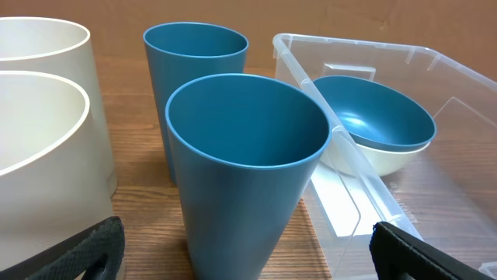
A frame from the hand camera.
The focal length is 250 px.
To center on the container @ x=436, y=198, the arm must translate right.
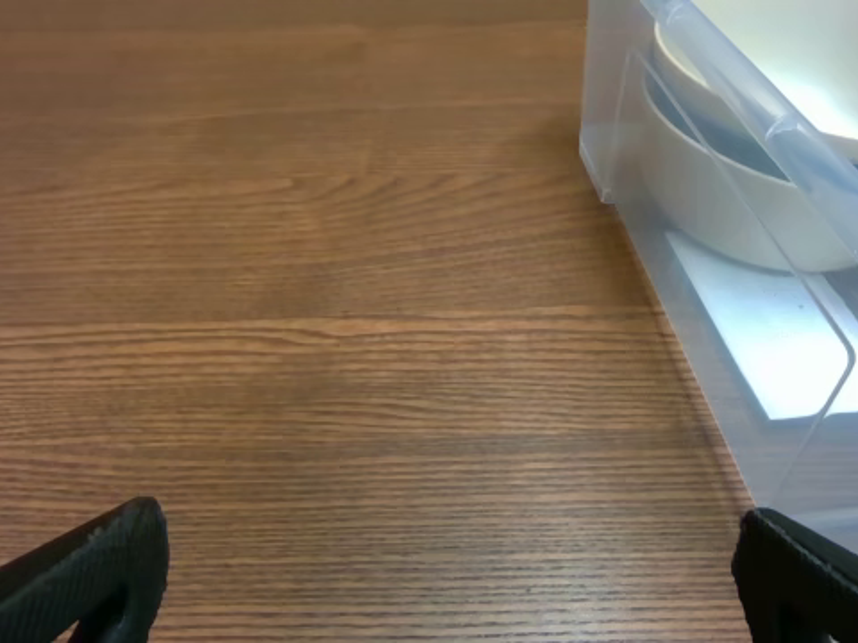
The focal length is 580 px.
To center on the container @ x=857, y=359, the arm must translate right.
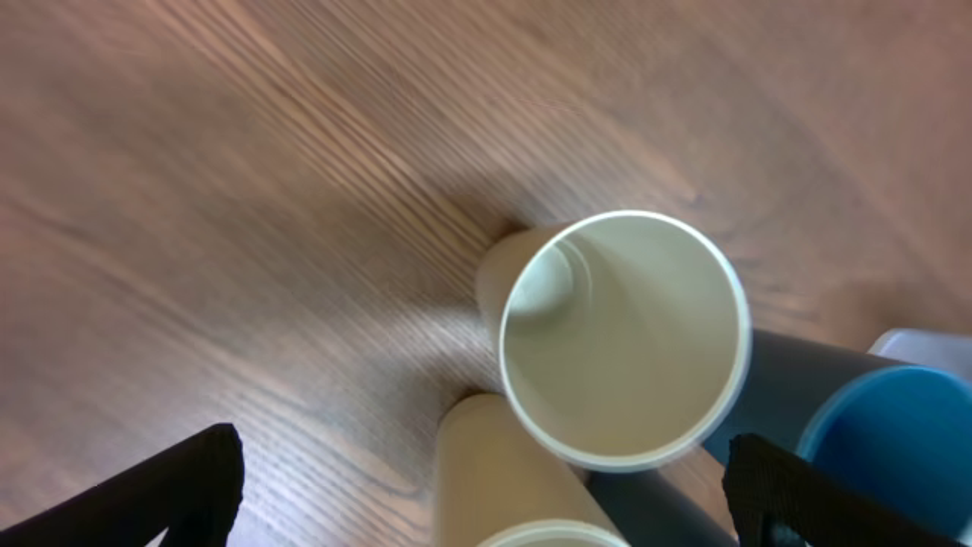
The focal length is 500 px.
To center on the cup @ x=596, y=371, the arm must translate right.
